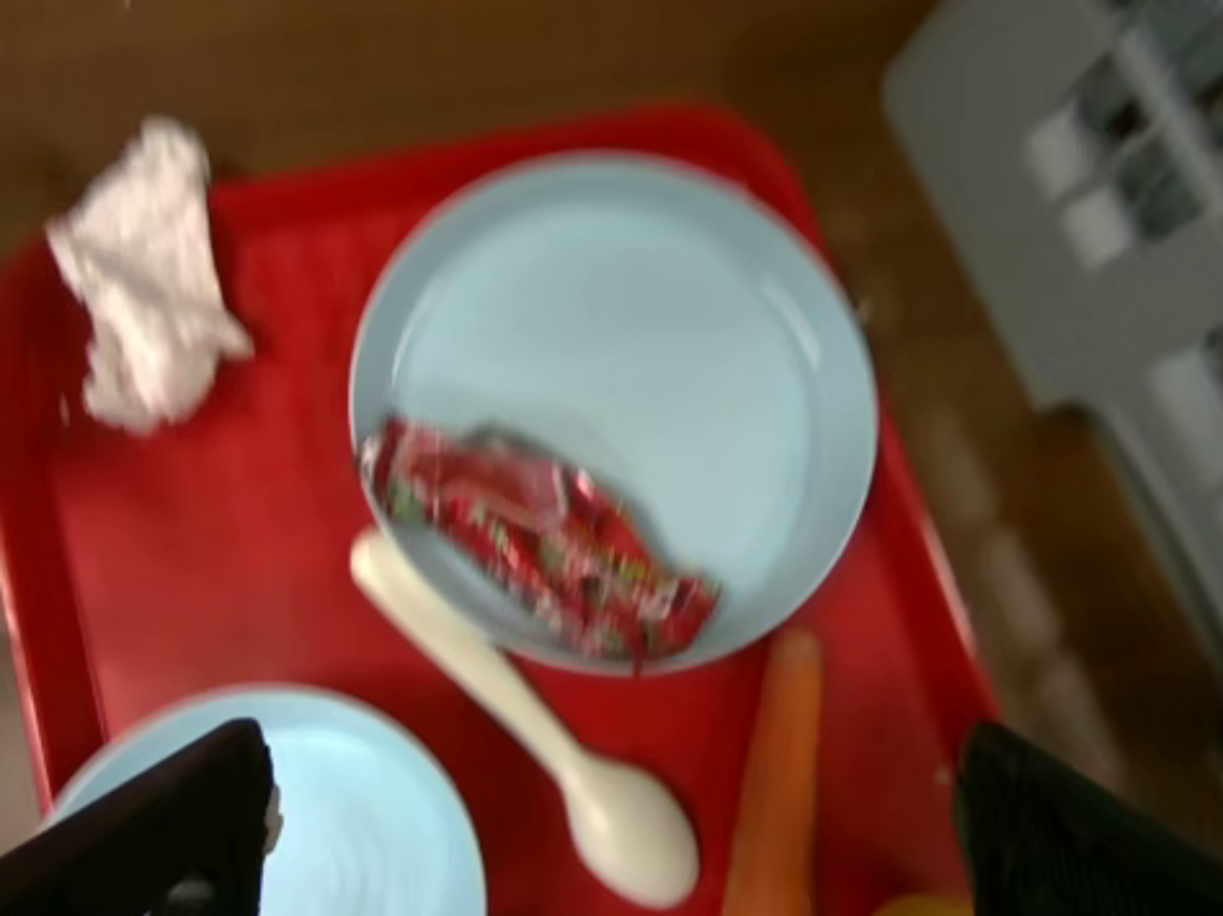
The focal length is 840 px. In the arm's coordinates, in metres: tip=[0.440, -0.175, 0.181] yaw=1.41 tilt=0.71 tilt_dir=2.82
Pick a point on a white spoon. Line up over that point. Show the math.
White spoon: pixel (543, 736)
Going straight down, the gripper lands at: (536, 700)
Gap right in the image: about 0.003 m
Gap up in the image: about -0.012 m
Image right, in the arm's axes = (cos(yaw), sin(yaw)) = (cos(1.41), sin(1.41)) = (0.160, 0.987)
Image up, in the arm's axes = (-sin(yaw), cos(yaw)) = (-0.987, 0.160)
Move = gap right * image right + gap up * image up = 0.003 * (0.160, 0.987) + (-0.012) * (-0.987, 0.160) = (0.012, 0.001) m
Goal = tip + move = (0.440, -0.175) + (0.012, 0.001) = (0.452, -0.174) m
Length of the move = sqrt(0.012^2 + 0.001^2) = 0.012 m
Lined up before moving (within 0.02 m)? 0.012 < 0.02, so yes
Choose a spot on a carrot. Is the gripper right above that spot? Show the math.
Carrot: pixel (770, 788)
Going straight down, the gripper lands at: (536, 700)
Gap right in the image: about 0.076 m
Gap up in the image: about -0.027 m
Image right, in the arm's axes = (cos(yaw), sin(yaw)) = (cos(1.41), sin(1.41)) = (0.160, 0.987)
Image up, in the arm's axes = (-sin(yaw), cos(yaw)) = (-0.987, 0.160)
Move = gap right * image right + gap up * image up = 0.076 * (0.160, 0.987) + (-0.027) * (-0.987, 0.160) = (0.039, 0.071) m
Goal = tip + move = (0.440, -0.175) + (0.039, 0.071) = (0.479, -0.104) m
Length of the move = sqrt(0.039^2 + 0.071^2) = 0.081 m
Lined up (within 0.02 m)? 0.081 >= 0.02, so no
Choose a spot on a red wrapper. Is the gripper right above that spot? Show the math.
Red wrapper: pixel (537, 537)
Going straight down, the gripper lands at: (536, 700)
Gap right in the image: about -0.001 m
Gap up in the image: about 0.054 m
Image right, in the arm's axes = (cos(yaw), sin(yaw)) = (cos(1.41), sin(1.41)) = (0.160, 0.987)
Image up, in the arm's axes = (-sin(yaw), cos(yaw)) = (-0.987, 0.160)
Move = gap right * image right + gap up * image up = -0.001 * (0.160, 0.987) + 0.054 * (-0.987, 0.160) = (-0.053, 0.008) m
Goal = tip + move = (0.440, -0.175) + (-0.053, 0.008) = (0.387, -0.167) m
Length of the move = sqrt((-0.053)^2 + 0.008^2) = 0.054 m
Lined up (within 0.02 m)? 0.054 >= 0.02, so no
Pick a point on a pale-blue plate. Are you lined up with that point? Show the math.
Pale-blue plate: pixel (643, 336)
Going straight down, the gripper lands at: (536, 700)
Gap right in the image: about 0.036 m
Gap up in the image: about 0.133 m
Image right, in the arm's axes = (cos(yaw), sin(yaw)) = (cos(1.41), sin(1.41)) = (0.160, 0.987)
Image up, in the arm's axes = (-sin(yaw), cos(yaw)) = (-0.987, 0.160)
Move = gap right * image right + gap up * image up = 0.036 * (0.160, 0.987) + 0.133 * (-0.987, 0.160) = (-0.126, 0.057) m
Goal = tip + move = (0.440, -0.175) + (-0.126, 0.057) = (0.314, -0.118) m
Length of the move = sqrt((-0.126)^2 + 0.057^2) = 0.138 m
Lined up (within 0.02 m)? 0.138 >= 0.02, so no
